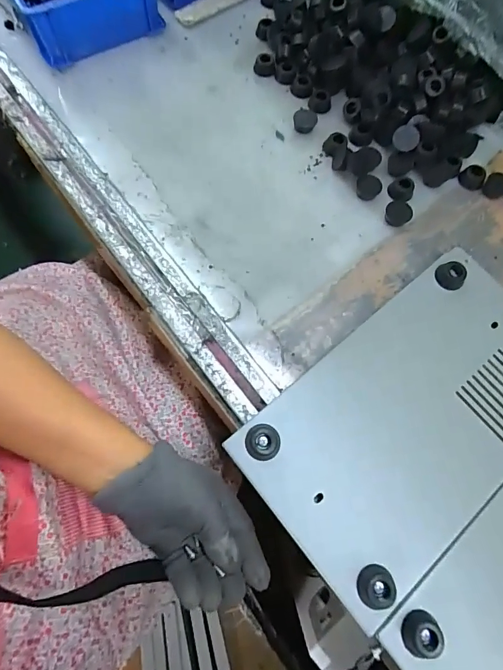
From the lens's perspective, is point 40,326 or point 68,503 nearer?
point 68,503

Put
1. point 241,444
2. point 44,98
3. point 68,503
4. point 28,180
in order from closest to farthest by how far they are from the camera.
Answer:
1. point 241,444
2. point 68,503
3. point 44,98
4. point 28,180

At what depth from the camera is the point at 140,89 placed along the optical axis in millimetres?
422

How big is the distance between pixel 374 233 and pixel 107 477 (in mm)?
312

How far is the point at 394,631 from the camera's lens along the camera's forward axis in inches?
10.71

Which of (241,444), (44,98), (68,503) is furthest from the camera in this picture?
(44,98)

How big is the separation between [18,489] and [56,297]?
0.652 ft

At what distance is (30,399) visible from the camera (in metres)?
0.305

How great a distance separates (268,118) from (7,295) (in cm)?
34.9

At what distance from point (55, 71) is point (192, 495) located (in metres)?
0.447

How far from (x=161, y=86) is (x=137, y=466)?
395mm

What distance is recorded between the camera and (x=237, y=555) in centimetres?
33.8

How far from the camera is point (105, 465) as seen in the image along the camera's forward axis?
1.010 ft

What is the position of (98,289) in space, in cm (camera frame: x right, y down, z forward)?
(-17.8, -5.3, 46.0)

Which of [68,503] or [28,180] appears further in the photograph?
[28,180]

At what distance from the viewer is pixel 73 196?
370 mm

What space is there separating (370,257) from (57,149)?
325 mm

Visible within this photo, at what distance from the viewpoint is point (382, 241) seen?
0.372m

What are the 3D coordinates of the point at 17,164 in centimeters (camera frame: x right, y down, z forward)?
(-74.0, -54.1, 122.4)

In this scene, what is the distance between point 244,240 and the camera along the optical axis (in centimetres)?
36.8

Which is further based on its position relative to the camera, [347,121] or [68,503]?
[347,121]

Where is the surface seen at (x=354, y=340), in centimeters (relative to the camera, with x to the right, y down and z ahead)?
(8.3, 0.4, 32.4)

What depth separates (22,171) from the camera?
1.236 m
